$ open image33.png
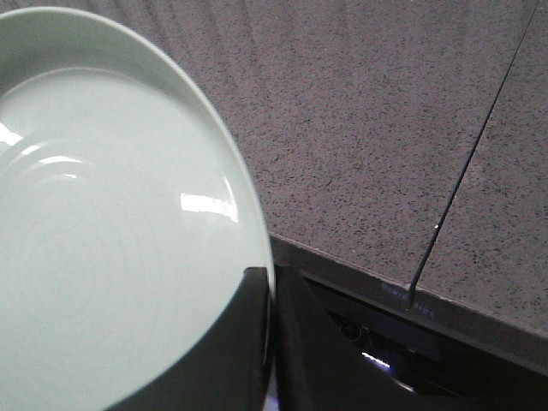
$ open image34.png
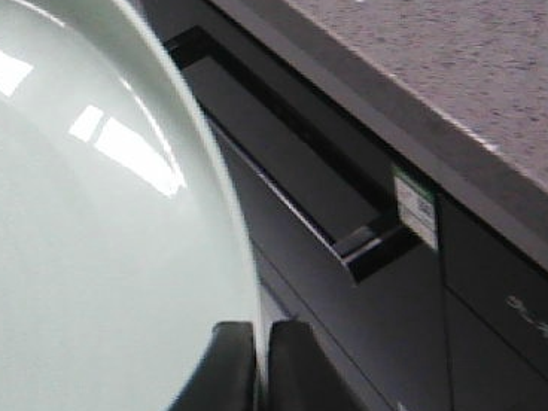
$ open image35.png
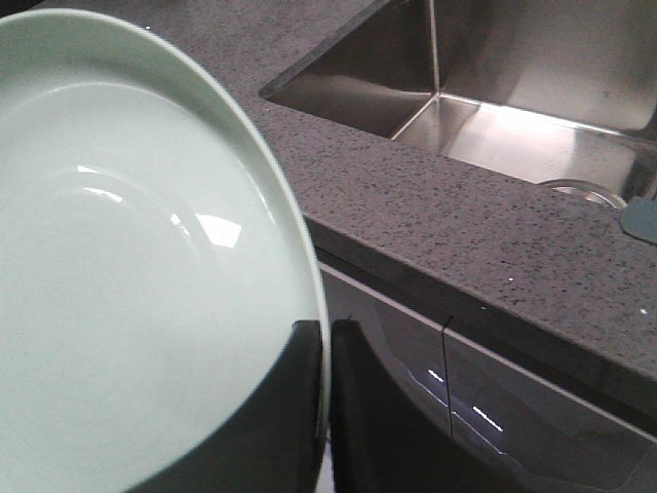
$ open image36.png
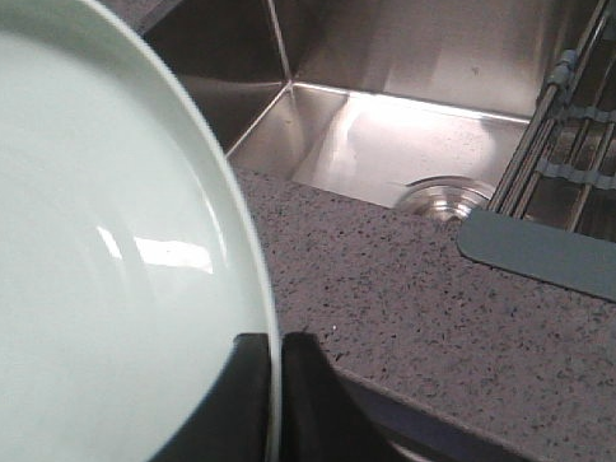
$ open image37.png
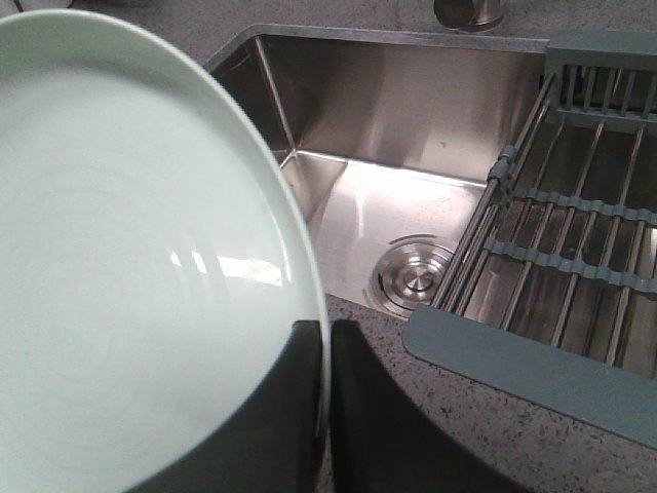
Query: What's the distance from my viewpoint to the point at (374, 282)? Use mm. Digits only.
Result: 602
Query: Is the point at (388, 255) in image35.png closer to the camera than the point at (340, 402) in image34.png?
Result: No.
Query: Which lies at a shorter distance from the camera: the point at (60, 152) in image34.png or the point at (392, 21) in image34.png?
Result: point at (60, 152) in image34.png
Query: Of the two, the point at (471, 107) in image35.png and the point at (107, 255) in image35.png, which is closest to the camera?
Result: point at (107, 255) in image35.png
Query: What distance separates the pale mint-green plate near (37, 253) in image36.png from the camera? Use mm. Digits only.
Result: 155
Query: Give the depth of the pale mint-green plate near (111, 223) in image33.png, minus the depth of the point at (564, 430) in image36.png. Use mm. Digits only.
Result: -132
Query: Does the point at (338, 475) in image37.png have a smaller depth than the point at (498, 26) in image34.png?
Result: Yes.
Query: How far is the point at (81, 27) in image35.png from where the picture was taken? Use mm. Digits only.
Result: 152
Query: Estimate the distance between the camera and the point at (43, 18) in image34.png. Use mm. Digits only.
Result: 165
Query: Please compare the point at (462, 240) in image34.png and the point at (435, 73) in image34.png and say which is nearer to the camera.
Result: point at (435, 73) in image34.png
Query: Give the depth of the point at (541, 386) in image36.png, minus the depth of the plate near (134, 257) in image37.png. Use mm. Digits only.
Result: 135
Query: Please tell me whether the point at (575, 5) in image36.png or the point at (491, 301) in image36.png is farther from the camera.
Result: point at (575, 5) in image36.png
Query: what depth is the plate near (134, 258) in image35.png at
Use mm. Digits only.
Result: 158
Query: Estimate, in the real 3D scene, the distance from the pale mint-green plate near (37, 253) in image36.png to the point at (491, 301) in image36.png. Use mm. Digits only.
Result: 241
